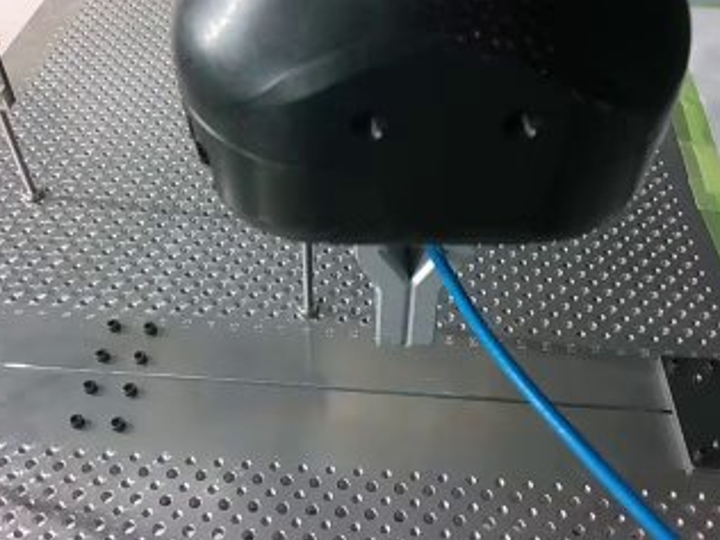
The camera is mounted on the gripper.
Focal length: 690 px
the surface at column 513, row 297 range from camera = 60.9 cm
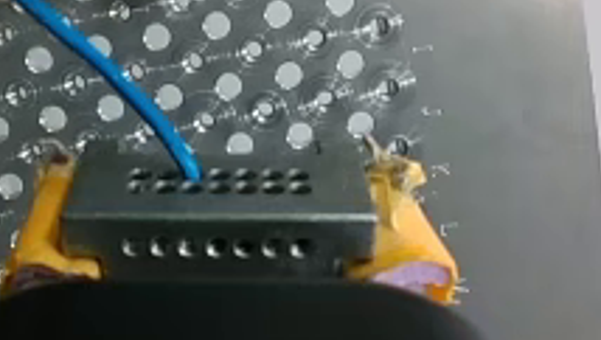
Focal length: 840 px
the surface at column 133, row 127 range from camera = 28.8 cm
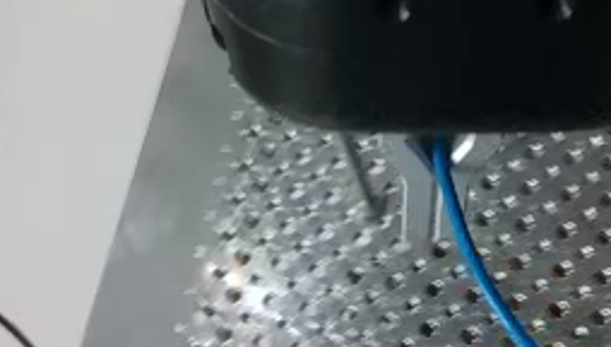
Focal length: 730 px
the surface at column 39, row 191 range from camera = 42.0 cm
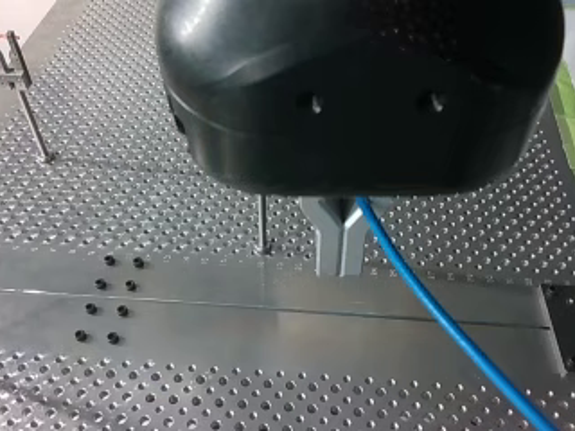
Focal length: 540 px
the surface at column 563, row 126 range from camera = 74.9 cm
